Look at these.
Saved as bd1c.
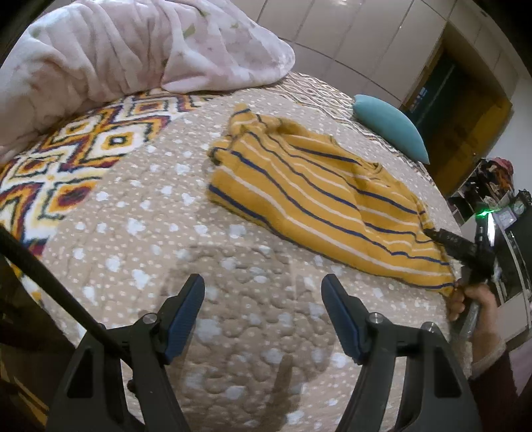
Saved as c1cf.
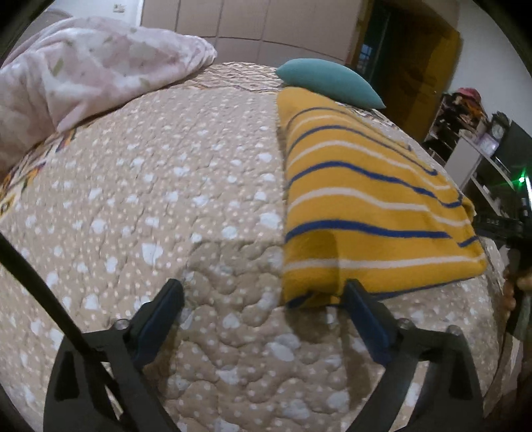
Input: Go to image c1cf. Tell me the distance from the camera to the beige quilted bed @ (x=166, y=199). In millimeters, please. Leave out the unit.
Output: 161
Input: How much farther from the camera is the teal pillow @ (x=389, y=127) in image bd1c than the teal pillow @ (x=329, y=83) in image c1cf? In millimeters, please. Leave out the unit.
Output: 87
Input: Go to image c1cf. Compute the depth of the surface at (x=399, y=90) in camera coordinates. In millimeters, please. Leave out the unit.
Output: 2028
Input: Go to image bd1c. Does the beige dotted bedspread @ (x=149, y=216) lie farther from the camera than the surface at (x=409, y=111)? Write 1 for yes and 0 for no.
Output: 0
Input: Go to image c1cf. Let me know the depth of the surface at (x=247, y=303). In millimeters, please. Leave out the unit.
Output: 115
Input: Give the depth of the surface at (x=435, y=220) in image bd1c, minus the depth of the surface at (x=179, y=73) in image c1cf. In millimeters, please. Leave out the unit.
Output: -103
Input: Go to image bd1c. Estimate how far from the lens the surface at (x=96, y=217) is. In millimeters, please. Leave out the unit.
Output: 143
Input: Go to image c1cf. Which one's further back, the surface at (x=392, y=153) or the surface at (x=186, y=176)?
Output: surface at (x=186, y=176)
